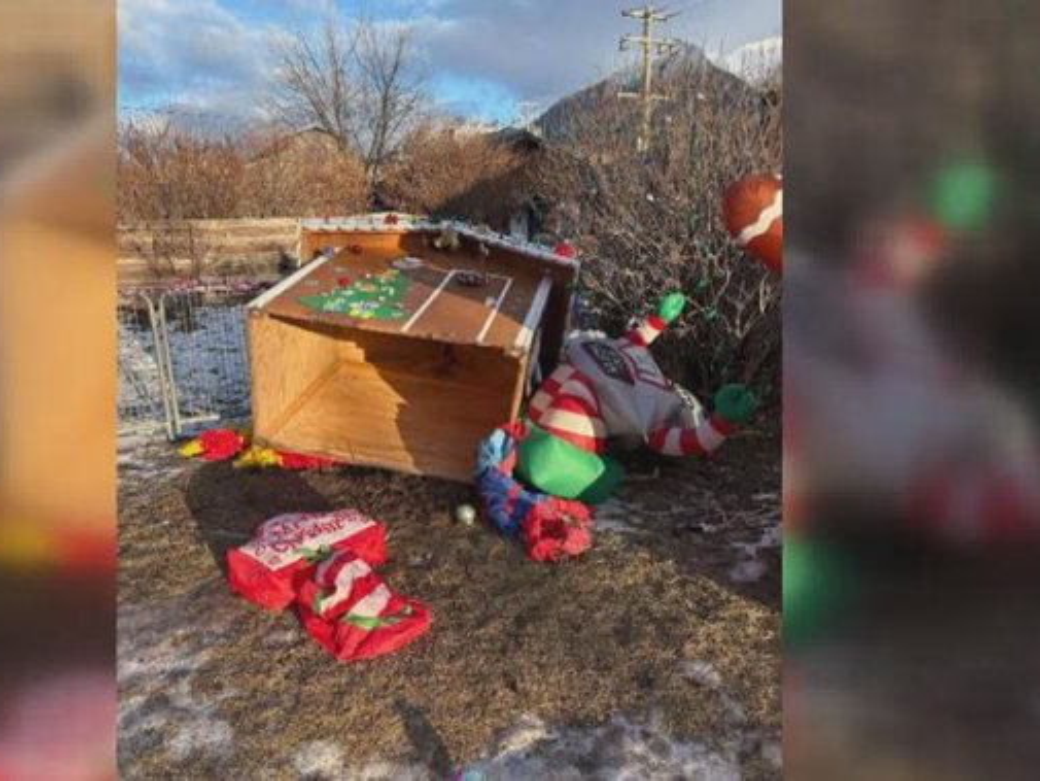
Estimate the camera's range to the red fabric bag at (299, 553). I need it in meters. About 4.18 meters.
